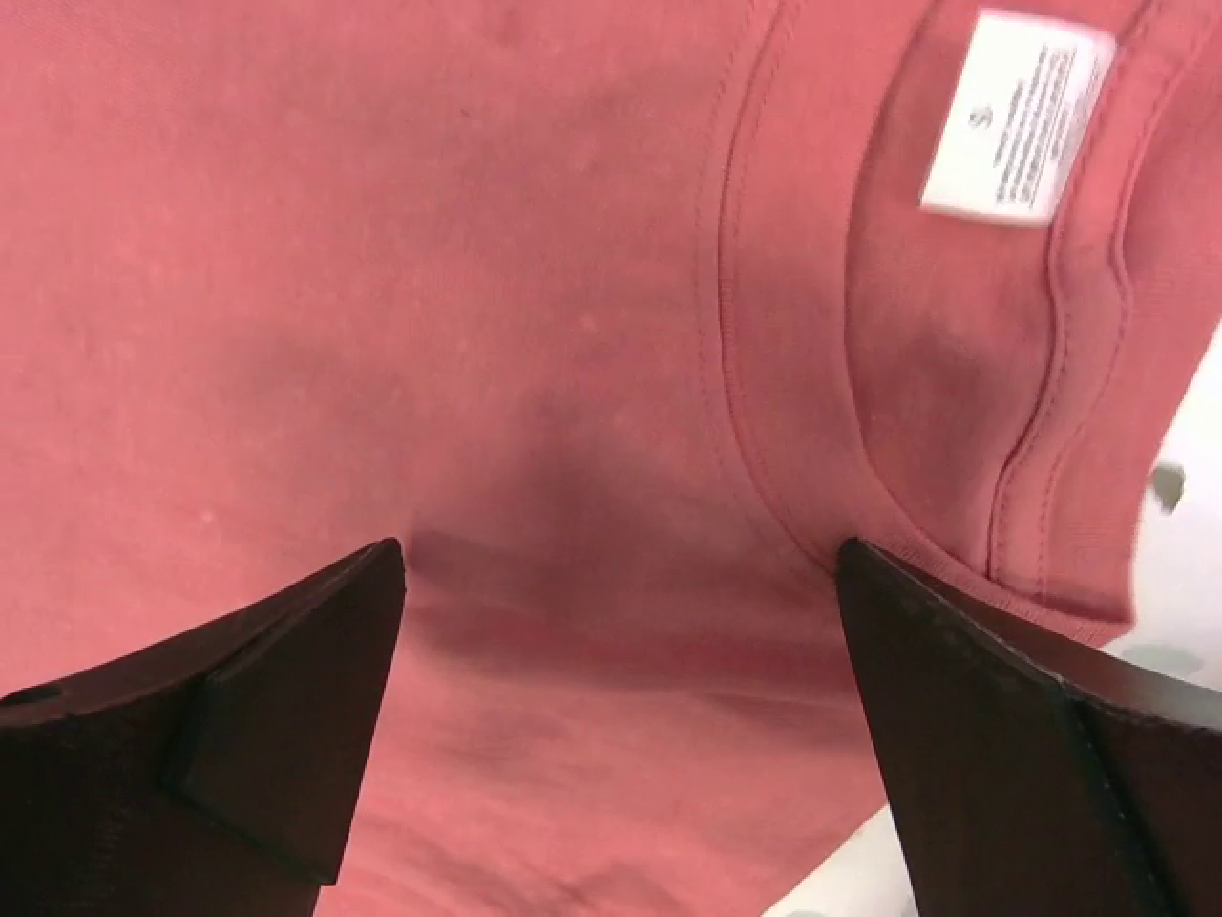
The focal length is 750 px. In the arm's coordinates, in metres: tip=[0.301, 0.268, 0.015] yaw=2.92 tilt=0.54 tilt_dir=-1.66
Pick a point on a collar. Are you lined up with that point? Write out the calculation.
Collar: pixel (764, 383)
Going straight down, the gripper lands at: (619, 557)
Offset right in the image ≈ 0.027 m
Offset up in the image ≈ 0.037 m
Image right, in the arm's axes = (cos(yaw), sin(yaw)) = (cos(2.92), sin(2.92)) = (-0.976, 0.220)
Image up, in the arm's axes = (-sin(yaw), cos(yaw)) = (-0.220, -0.976)
Move = offset right * image right + offset up * image up = 0.027 * (-0.976, 0.220) + 0.037 * (-0.220, -0.976) = (-0.034, -0.030) m
New position = tip + move = (0.301, 0.268) + (-0.034, -0.030) = (0.267, 0.238) m
Distance to move = sqrt((-0.034)^2 + (-0.030)^2) = 0.045 m
Lined up (within 0.02 m)? 0.045 >= 0.02, so no
